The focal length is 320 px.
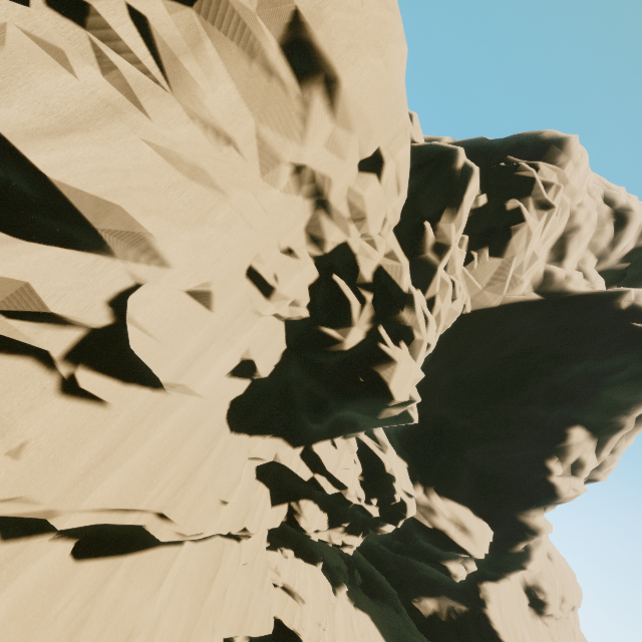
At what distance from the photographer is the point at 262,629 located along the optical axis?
1162cm

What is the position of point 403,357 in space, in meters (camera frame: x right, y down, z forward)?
(2.99, 1.32, 11.59)

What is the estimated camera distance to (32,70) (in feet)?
12.8

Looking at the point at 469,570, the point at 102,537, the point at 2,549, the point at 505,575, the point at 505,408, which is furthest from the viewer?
the point at 505,575

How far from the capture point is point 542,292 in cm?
2188

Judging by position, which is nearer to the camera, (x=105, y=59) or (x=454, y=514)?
(x=105, y=59)

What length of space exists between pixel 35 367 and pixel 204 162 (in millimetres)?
4725

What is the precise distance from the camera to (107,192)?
4555 millimetres

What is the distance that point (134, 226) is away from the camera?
5035 mm

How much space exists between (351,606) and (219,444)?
65.8 ft

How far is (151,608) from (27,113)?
36.6ft

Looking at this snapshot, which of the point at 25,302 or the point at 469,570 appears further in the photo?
the point at 469,570

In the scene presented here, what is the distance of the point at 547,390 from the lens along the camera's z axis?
2295 centimetres

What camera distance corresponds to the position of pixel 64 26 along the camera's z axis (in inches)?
162

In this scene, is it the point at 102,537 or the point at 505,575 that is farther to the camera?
the point at 505,575

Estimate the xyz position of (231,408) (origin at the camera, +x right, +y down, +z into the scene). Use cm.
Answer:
(-284, 277, 1015)

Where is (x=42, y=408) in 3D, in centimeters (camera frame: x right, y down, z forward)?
(-509, 161, 587)

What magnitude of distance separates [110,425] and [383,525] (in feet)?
64.5

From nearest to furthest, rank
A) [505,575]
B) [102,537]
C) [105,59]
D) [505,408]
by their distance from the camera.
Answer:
[105,59]
[102,537]
[505,408]
[505,575]

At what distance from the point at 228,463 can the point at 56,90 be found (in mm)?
9300

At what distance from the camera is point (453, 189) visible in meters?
12.8

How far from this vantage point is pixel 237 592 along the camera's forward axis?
38.7ft

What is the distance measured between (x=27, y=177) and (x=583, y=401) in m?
30.8
